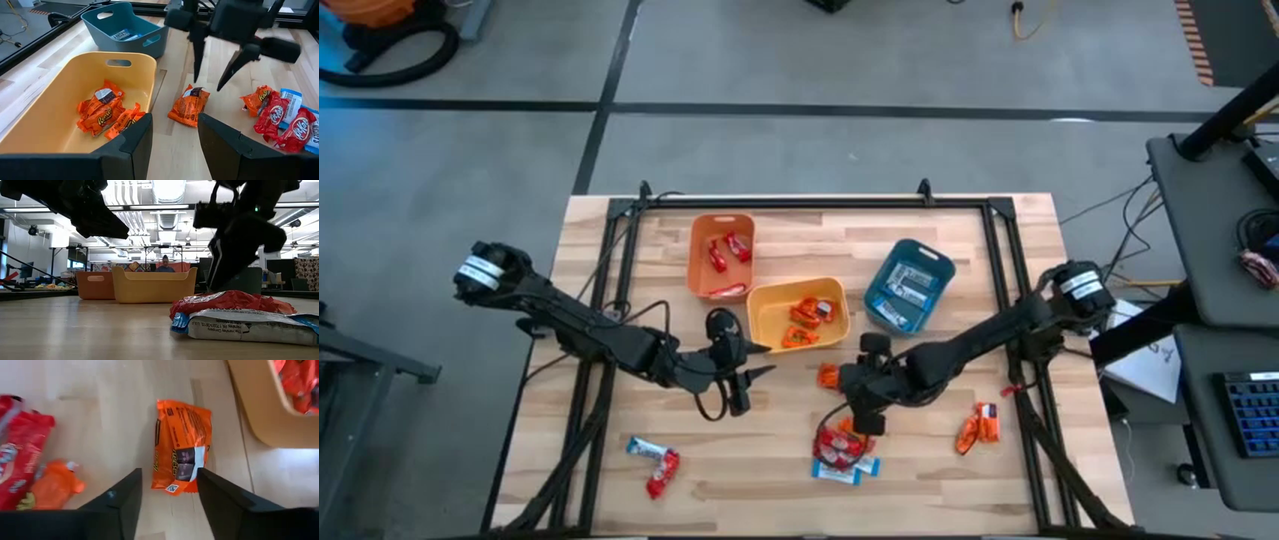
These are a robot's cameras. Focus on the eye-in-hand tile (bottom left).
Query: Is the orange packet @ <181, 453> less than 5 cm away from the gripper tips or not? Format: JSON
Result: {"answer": true}
